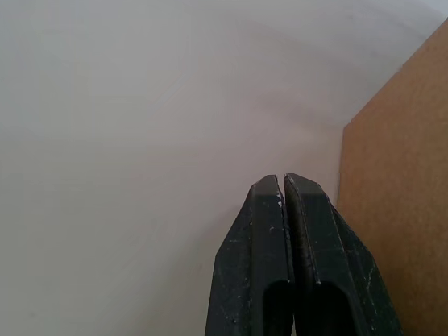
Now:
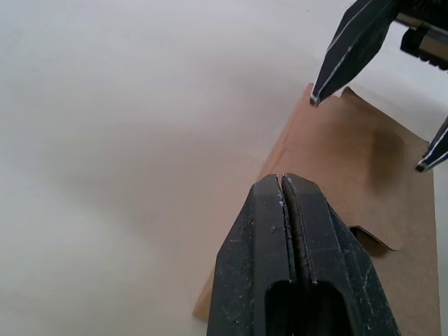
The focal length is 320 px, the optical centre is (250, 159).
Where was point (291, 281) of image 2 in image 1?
on the gripper
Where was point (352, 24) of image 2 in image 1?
moved
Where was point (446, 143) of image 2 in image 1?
moved
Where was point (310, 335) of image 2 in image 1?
on the gripper
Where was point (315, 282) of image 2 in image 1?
on the gripper
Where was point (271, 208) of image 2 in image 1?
on the gripper
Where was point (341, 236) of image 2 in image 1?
on the gripper
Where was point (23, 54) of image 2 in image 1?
out of view
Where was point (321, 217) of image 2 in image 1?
on the gripper
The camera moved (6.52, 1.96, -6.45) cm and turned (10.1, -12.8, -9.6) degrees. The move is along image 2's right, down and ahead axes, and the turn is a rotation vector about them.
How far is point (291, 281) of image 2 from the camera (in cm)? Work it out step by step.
Same point in image 1: it moves with the camera, so can't triangulate
Depth by eye ≈ 5.8 cm
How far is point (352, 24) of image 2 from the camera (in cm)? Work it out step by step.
Same point in image 1: it moved, so can't triangulate
Depth by eye ≈ 11.6 cm
